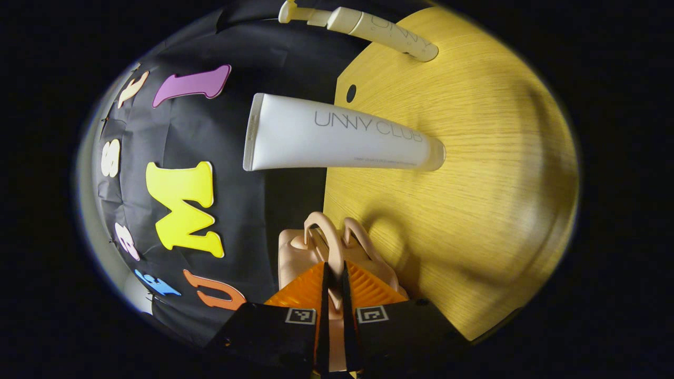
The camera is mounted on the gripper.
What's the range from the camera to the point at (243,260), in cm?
around 45.4 centimetres
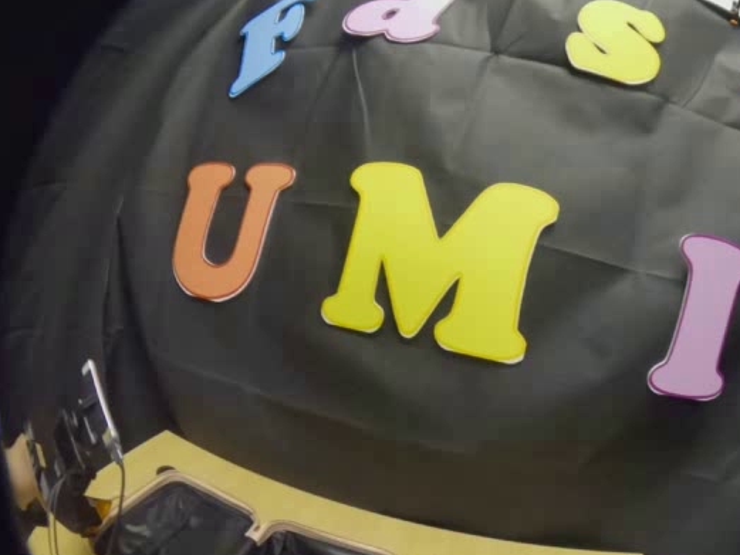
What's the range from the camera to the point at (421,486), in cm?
around 72.0 centimetres
